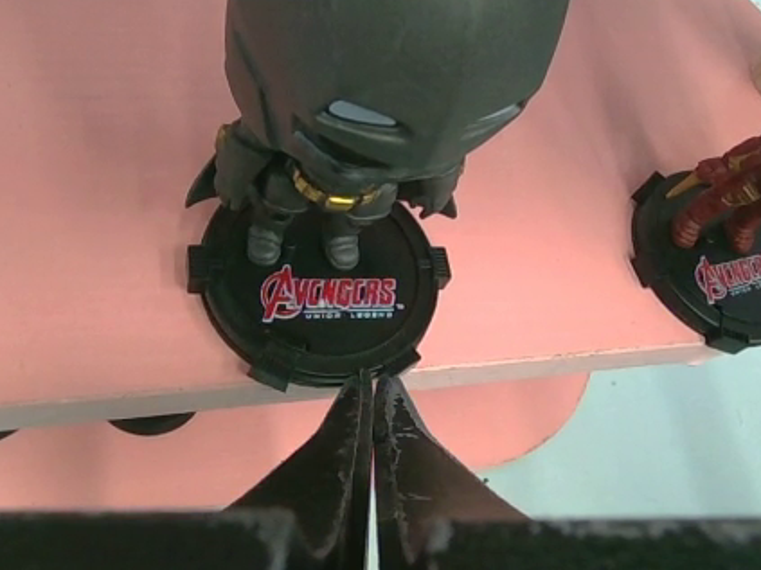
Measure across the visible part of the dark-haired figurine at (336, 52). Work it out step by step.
Real span ≈ 4.3 cm
Opposite edges: (225, 30), (533, 92)
Span in the image = √((533 − 225)² + (92 − 30)²) = 314 px
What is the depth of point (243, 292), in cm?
14.9
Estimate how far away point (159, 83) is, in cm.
17.1
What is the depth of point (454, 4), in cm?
8.1
